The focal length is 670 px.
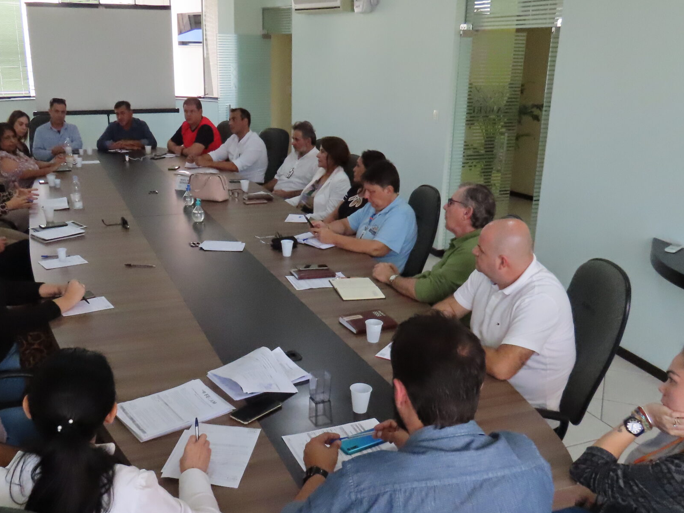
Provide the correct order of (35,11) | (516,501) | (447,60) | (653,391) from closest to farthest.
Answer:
1. (516,501)
2. (653,391)
3. (447,60)
4. (35,11)

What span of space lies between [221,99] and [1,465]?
28.7 ft

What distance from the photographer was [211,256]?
355 cm

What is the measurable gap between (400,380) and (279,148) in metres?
5.71

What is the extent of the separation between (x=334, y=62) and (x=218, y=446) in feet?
21.1

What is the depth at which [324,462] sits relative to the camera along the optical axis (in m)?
1.65

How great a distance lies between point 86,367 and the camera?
1358mm

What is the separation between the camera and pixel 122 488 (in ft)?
4.32

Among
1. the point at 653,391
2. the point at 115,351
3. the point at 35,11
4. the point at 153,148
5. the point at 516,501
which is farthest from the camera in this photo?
the point at 35,11

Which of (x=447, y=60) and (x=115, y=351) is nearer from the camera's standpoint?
(x=115, y=351)

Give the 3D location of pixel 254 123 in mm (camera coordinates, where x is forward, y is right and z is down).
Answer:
(9856, -1291, -1938)

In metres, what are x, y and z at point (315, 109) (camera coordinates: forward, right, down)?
(8.24, -0.34, -1.79)

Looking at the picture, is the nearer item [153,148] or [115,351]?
[115,351]

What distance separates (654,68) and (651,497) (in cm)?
298

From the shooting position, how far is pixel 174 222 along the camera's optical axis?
4.24m

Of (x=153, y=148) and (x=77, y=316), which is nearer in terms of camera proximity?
(x=77, y=316)

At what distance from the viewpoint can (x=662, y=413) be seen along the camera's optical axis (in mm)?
1736

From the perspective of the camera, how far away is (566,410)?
98.2 inches

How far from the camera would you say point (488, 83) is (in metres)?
5.88

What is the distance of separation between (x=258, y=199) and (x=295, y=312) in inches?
90.8

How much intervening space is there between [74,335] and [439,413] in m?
1.68

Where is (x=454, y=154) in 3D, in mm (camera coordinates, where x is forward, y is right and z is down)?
(5906, 963, -881)

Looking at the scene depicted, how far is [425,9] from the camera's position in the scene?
5.99m
